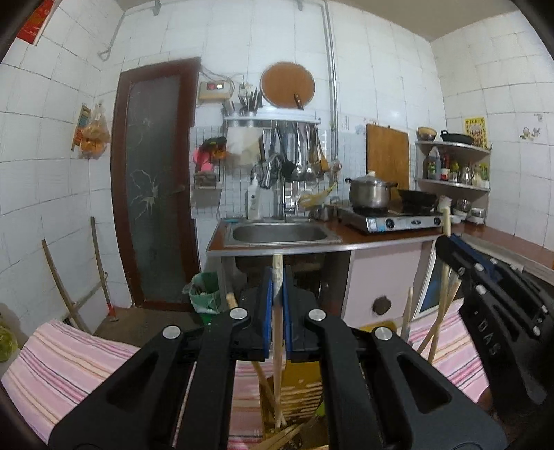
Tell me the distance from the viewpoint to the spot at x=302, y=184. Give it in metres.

1.347 metres

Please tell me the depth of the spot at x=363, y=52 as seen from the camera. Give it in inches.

49.1 inches

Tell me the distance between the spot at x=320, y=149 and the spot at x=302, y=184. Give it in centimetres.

25.8 centimetres

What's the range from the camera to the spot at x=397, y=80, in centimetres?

134.1 centimetres

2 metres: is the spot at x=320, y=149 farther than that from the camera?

no

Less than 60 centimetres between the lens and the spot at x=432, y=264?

no

